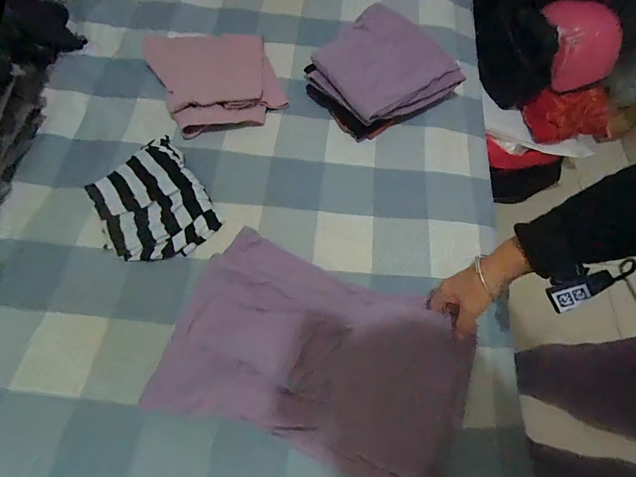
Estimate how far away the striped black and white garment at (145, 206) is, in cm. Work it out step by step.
Endpoints: (121, 164), (185, 257)
Physical size ≈ 18.8 cm
Size in the image = √((185 − 121)² + (257 − 164)²) = 113 px
Focal length ≈ 350 px
Depth = focal length × physical size / size in the image = 350 × 18.8 / 113 = 58.2 cm
